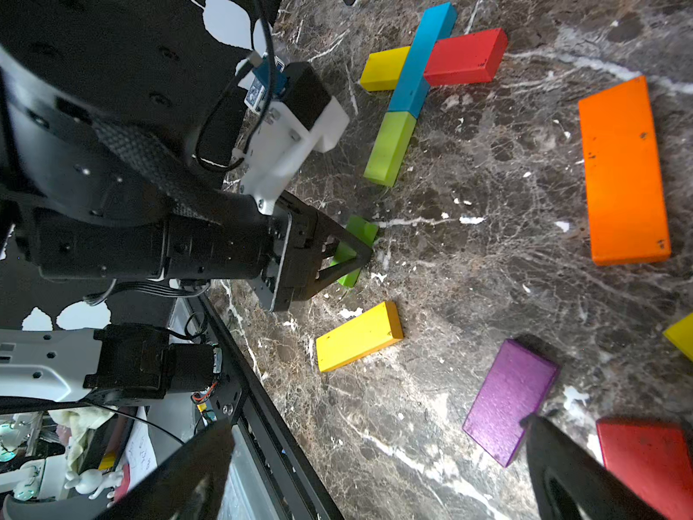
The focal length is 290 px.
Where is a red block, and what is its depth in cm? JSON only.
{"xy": [465, 56], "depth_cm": 22.6}
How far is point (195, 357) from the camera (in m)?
0.409
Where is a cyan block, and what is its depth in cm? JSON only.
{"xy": [421, 57], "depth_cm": 25.9}
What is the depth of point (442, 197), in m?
0.234
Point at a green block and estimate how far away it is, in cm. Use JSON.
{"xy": [359, 229], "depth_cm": 26.8}
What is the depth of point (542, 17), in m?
0.206
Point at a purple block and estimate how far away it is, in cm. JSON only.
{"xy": [510, 400], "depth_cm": 16.1}
